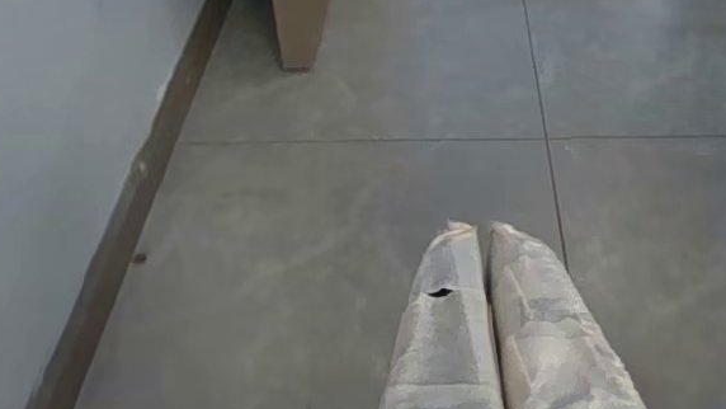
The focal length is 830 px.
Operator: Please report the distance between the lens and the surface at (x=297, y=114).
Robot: 56.2 inches
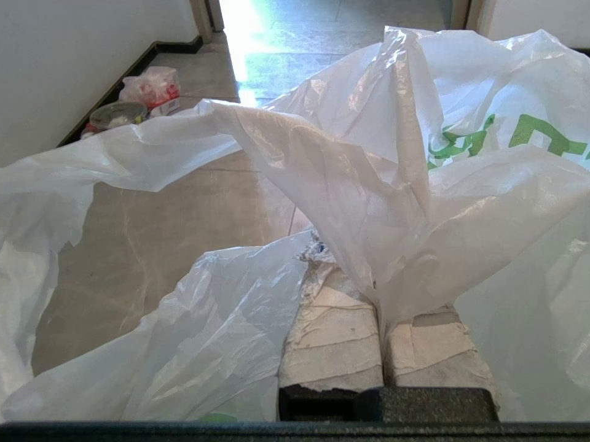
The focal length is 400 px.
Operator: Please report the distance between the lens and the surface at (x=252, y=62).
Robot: 66.8 inches
